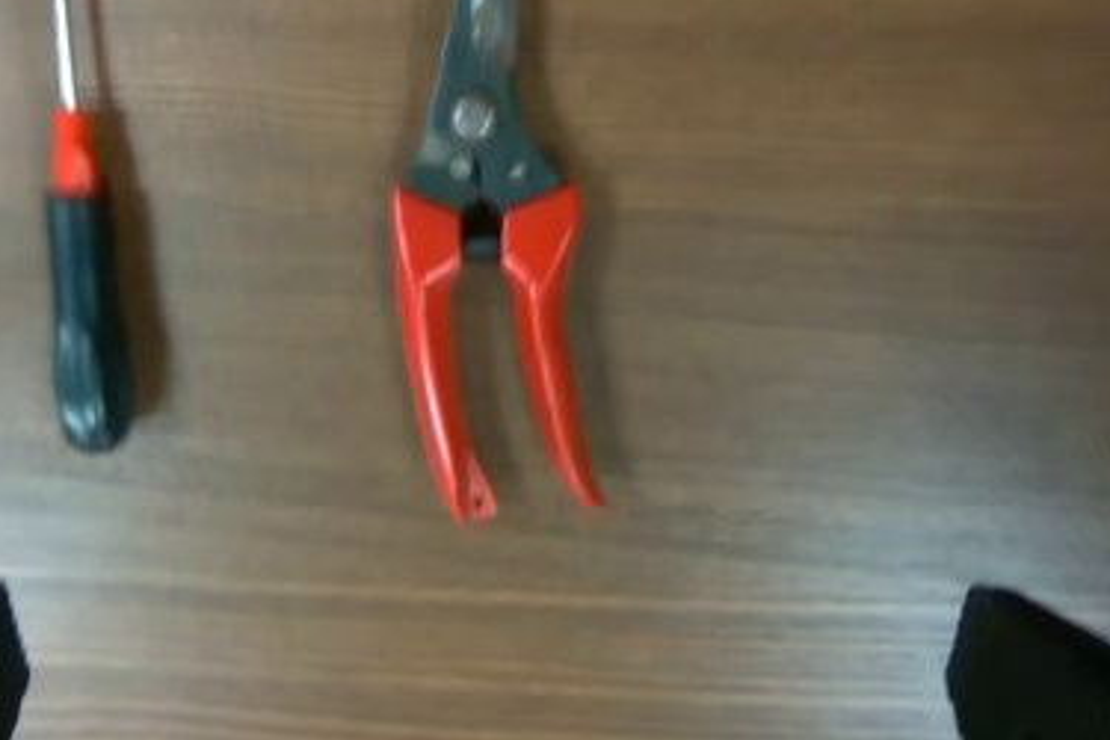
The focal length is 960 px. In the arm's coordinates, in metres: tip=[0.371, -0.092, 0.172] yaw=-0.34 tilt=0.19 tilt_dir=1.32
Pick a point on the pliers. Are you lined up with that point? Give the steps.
Pliers: at (486, 205)
Where the gripper would land: (502, 264)
Offset right in the image ≈ -0.004 m
Offset up in the image ≈ 0.015 m
Image right, in the arm's axes = (cos(yaw), sin(yaw)) = (cos(-0.34), sin(-0.34)) = (0.943, -0.333)
Image up, in the arm's axes = (-sin(yaw), cos(yaw)) = (0.333, 0.943)
Move = offset right · image right + offset up · image up = -0.004 · (0.943, -0.333) + 0.015 · (0.333, 0.943) = (0.001, 0.015) m
New position = tip + move = (0.371, -0.092) + (0.001, 0.015) = (0.372, -0.077) m
Length of the move = √(0.001² + 0.015²) = 0.015 m
Lined up (within 0.02 m)? 0.015 < 0.02, so yes
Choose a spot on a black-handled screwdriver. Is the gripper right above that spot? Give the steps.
Black-handled screwdriver: at (93, 371)
Where the gripper would land: (502, 264)
Offset right in the image ≈ -0.114 m
Offset up in the image ≈ -0.032 m
Image right, in the arm's axes = (cos(yaw), sin(yaw)) = (cos(-0.34), sin(-0.34)) = (0.943, -0.333)
Image up, in the arm's axes = (-sin(yaw), cos(yaw)) = (0.333, 0.943)
Move = offset right · image right + offset up · image up = -0.114 · (0.943, -0.333) + (-0.032) · (0.333, 0.943) = (-0.118, 0.008) m
New position = tip + move = (0.371, -0.092) + (-0.118, 0.008) = (0.253, -0.084) m
Length of the move = √((-0.118)² + 0.008²) = 0.118 m
Lined up (within 0.02 m)? 0.118 ≥ 0.02, so no
